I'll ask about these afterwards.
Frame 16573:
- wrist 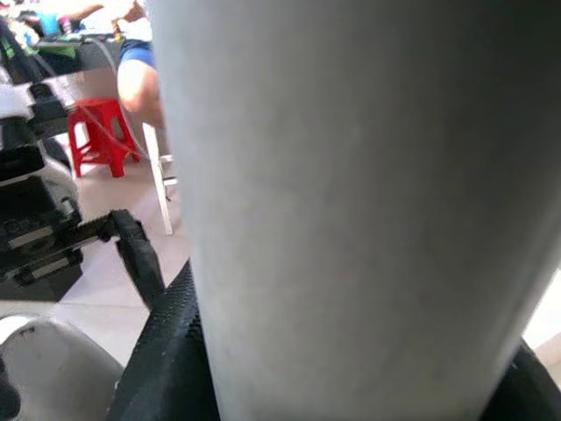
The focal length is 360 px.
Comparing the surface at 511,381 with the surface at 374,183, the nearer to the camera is the surface at 374,183.
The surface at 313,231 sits 44 mm from the camera.
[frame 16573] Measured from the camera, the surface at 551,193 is 42 mm away.
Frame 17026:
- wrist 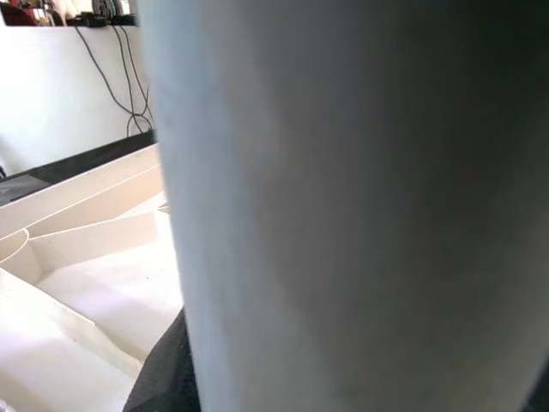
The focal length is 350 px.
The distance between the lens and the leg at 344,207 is 77 mm.
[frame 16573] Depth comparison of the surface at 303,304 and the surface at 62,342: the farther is the surface at 62,342.
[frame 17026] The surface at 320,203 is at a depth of 78 mm.
